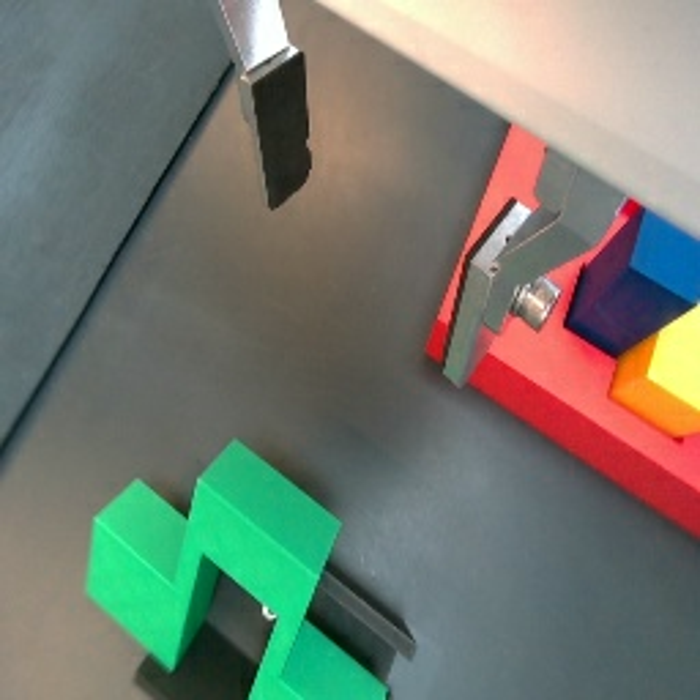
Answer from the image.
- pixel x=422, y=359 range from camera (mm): 291
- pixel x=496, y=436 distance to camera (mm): 279
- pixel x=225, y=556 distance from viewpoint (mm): 189
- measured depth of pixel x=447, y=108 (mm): 334
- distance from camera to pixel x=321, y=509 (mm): 201
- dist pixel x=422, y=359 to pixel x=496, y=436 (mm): 61
